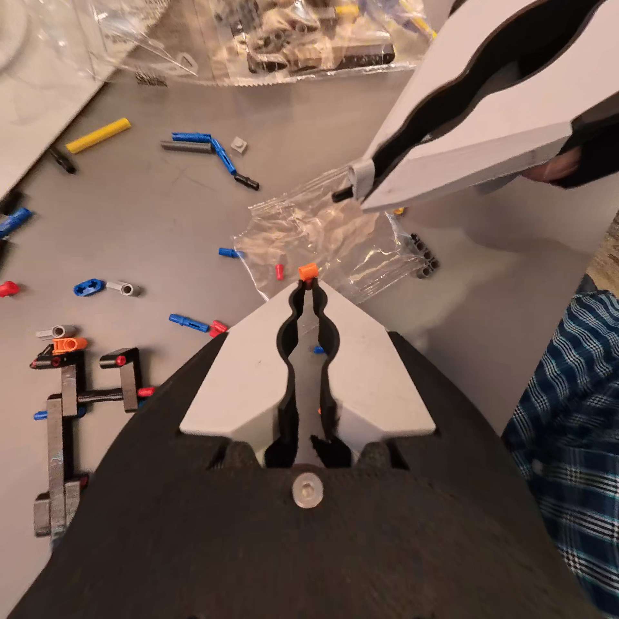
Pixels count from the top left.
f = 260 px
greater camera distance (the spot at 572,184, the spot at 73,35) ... the spot at 73,35
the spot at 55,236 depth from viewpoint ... 160 millimetres
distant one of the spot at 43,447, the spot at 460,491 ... the spot at 43,447
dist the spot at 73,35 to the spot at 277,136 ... 135 millimetres
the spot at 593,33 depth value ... 71 millimetres
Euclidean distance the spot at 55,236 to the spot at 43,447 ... 127 millimetres
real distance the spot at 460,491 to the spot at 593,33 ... 123 millimetres
